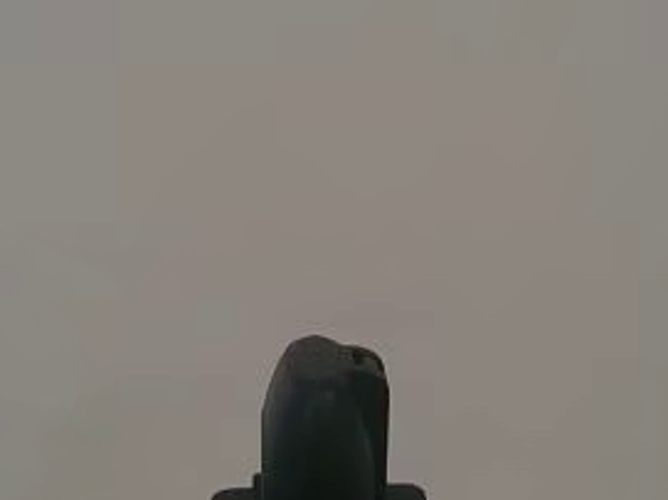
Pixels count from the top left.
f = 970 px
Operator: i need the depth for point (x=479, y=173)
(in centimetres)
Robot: About 49.7 cm.
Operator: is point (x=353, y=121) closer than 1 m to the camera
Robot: Yep
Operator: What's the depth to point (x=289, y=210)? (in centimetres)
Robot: The camera is 50.8 cm from point (x=289, y=210).
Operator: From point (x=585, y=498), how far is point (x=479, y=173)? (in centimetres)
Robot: ~19.7 cm
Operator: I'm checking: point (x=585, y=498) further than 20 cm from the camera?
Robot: Yep
